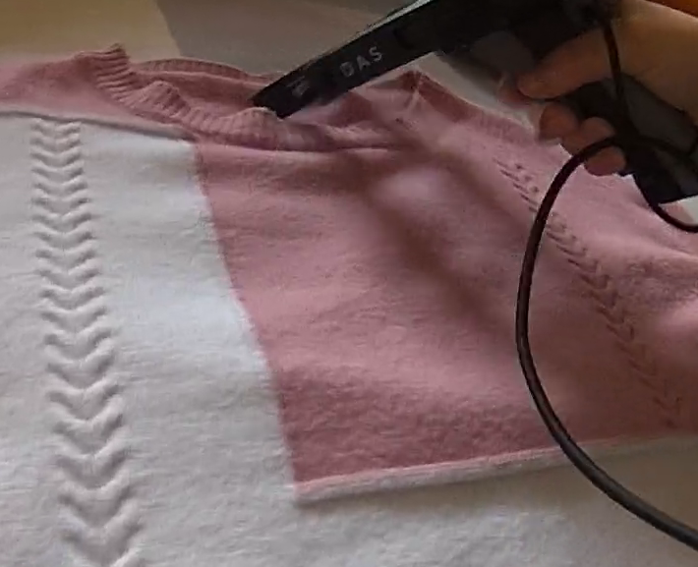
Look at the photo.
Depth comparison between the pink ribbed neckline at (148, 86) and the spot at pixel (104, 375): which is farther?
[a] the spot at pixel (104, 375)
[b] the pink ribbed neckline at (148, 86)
[b]

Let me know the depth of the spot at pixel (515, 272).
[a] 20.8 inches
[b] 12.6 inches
[b]

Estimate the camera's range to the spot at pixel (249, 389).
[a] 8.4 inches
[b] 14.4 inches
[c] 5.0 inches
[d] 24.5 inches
[a]

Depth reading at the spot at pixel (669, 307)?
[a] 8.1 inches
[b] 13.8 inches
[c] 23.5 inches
[b]

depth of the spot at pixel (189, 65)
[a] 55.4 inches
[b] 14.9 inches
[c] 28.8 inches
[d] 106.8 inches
[b]

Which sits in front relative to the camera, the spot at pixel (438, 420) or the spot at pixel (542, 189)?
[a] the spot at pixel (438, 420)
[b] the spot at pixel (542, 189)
[a]

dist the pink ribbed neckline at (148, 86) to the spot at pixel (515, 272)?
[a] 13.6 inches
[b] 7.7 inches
[b]

